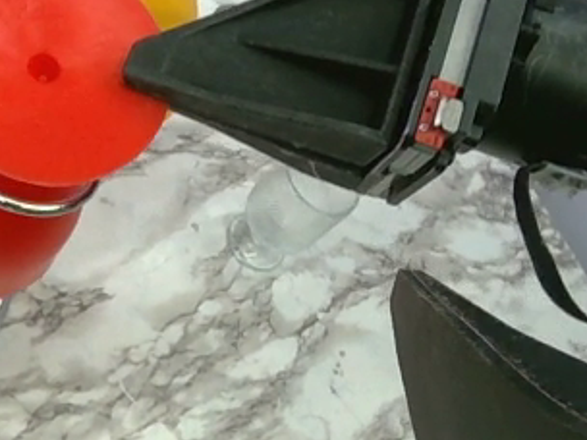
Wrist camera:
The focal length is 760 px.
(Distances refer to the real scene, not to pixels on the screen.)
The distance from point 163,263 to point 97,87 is 41 cm.
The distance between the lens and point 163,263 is 61 cm.
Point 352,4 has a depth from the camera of 23 cm.
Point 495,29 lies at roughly 21 cm from the camera.
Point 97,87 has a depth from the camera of 22 cm.
